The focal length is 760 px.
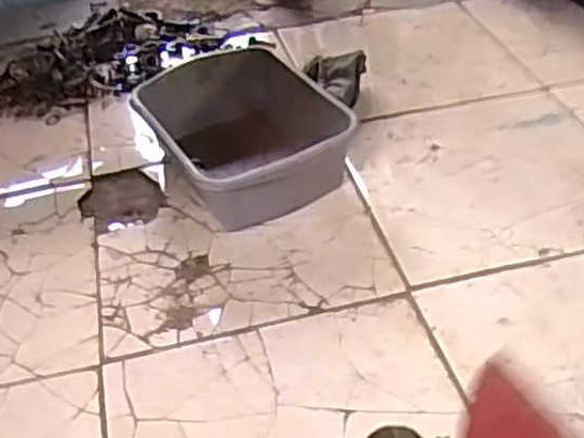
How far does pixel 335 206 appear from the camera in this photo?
113.1 centimetres

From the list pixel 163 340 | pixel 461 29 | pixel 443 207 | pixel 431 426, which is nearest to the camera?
pixel 431 426

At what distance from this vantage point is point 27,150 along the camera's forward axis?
4.315ft

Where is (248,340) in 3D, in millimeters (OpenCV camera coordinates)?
(-55, 151, 951)

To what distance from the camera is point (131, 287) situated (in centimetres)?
104.4

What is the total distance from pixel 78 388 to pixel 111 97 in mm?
649

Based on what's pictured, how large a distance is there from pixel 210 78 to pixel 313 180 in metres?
0.313

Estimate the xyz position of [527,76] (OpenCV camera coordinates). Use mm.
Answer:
(419, -254, 1365)

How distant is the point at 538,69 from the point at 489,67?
0.086 metres

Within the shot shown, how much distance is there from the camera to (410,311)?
3.175 ft

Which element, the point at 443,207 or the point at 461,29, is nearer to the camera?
the point at 443,207

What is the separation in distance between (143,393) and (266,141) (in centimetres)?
50.1

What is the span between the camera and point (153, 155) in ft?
4.190

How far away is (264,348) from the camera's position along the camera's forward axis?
0.938m

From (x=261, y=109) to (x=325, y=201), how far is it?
0.787 ft

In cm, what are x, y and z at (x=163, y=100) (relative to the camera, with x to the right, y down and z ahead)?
(-20.6, -19.0, 122.0)

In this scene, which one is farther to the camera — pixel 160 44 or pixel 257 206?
pixel 160 44

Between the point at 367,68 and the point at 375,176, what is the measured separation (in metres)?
0.306

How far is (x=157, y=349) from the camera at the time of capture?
956mm

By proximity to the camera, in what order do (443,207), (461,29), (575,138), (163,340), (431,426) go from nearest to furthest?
(431,426) → (163,340) → (443,207) → (575,138) → (461,29)

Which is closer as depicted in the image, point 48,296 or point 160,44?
point 48,296

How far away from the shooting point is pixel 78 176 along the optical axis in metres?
1.248

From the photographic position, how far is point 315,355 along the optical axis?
92.6 cm
